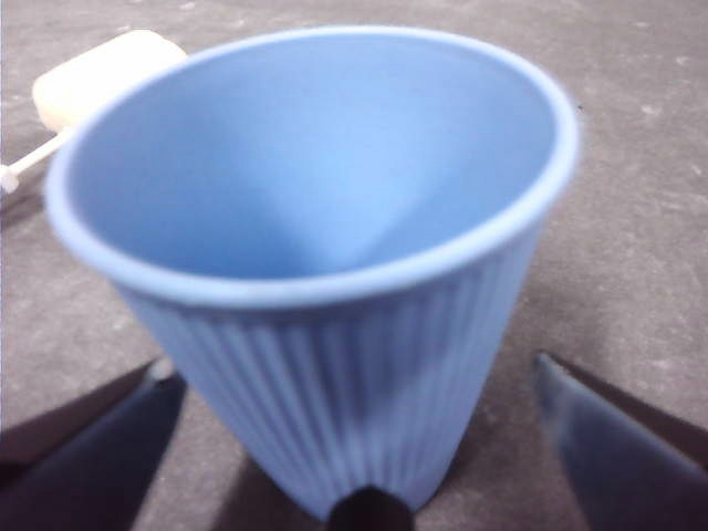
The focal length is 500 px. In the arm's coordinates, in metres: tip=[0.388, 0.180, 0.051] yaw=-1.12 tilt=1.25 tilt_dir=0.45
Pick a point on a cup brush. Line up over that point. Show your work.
Cup brush: at (94, 72)
Spot straight below the gripper: (361, 436)
Gap right in the picture ≈ -0.141 m
Gap up in the picture ≈ 0.179 m
Picture right, in the arm's axes = (cos(yaw), sin(yaw)) = (cos(-1.12), sin(-1.12)) = (0.436, -0.900)
Picture up, in the arm's axes = (-sin(yaw), cos(yaw)) = (0.900, 0.436)
Move = gap right × picture right + gap up × picture up = -0.141 × (0.436, -0.900) + 0.179 × (0.900, 0.436) = (0.100, 0.205) m
Target = tip + move = (0.388, 0.180) + (0.100, 0.205) = (0.488, 0.385) m
Length of the move = √(0.100² + 0.205²) = 0.228 m
Lined up to begin with (within 0.02 m)? 0.228 ≥ 0.02, so no
